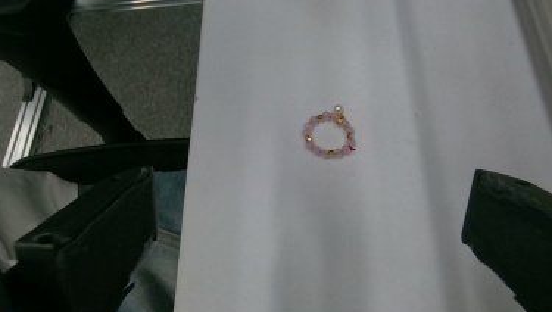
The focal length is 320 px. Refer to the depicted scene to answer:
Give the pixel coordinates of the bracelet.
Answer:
(327, 136)

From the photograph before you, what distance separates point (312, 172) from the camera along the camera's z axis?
0.168m

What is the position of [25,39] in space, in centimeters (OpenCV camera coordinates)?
(-20.0, -9.4, 25.3)

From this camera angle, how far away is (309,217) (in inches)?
6.34

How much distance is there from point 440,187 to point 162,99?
36.86 inches

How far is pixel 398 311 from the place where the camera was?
0.466 feet

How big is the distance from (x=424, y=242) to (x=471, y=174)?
0.137 ft

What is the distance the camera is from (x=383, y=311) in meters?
0.143

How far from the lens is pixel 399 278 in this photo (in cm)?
14.6

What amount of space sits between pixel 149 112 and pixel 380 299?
942 millimetres

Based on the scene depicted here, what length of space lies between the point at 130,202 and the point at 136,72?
1.074 meters

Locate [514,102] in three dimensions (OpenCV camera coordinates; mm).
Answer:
(124, -28, 165)

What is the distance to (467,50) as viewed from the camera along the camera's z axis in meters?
0.178

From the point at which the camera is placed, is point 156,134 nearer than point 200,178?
No

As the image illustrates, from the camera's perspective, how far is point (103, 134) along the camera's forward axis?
0.440 metres

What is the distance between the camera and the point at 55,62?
0.969 ft

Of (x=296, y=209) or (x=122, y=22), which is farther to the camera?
(x=122, y=22)

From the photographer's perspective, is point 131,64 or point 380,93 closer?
point 380,93
